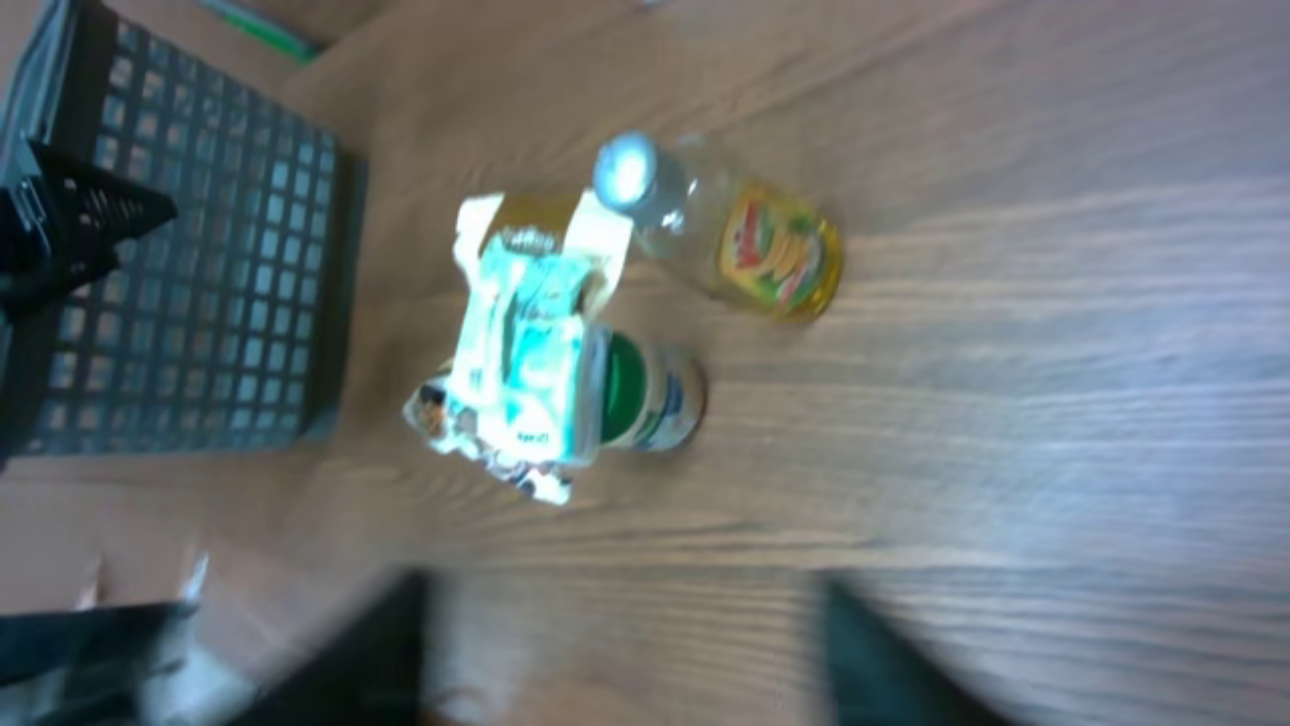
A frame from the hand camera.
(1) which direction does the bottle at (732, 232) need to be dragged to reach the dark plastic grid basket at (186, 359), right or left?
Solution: left
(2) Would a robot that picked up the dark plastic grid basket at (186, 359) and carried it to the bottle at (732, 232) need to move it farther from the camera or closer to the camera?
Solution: closer
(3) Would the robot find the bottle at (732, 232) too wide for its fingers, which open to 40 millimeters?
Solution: yes
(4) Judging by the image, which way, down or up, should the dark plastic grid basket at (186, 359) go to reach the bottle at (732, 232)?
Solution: up
